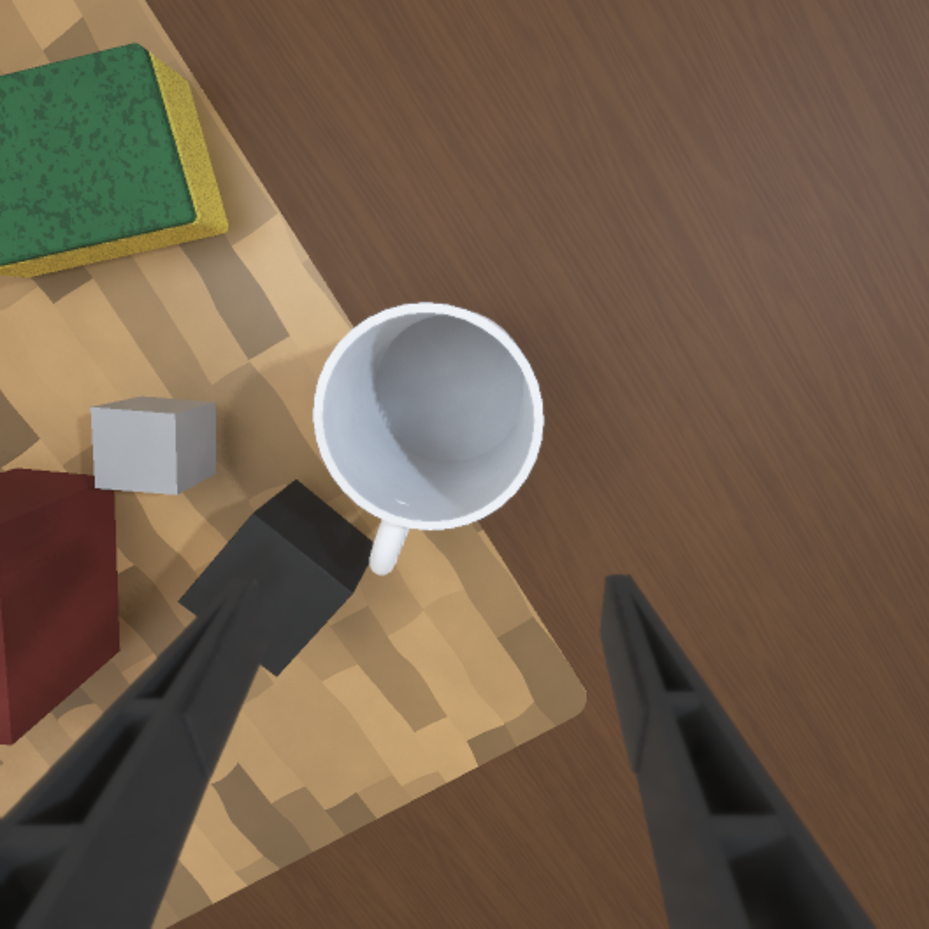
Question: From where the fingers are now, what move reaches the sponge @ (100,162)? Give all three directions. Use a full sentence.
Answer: In the end effector's own frame, reaching the sponge @ (100,162) takes a move of 0.146 meters left, 0.064 meters up and 0.184 meters forward.

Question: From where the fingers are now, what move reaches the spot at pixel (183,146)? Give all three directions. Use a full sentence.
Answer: In the end effector's own frame, reaching the spot at pixel (183,146) takes a move of 0.117 meters left, 0.070 meters up and 0.196 meters forward.

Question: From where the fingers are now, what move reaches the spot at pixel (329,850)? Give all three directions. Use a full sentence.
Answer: In the end effector's own frame, reaching the spot at pixel (329,850) takes a move of 0.085 meters left, 0.301 meters down and 0.119 meters forward.

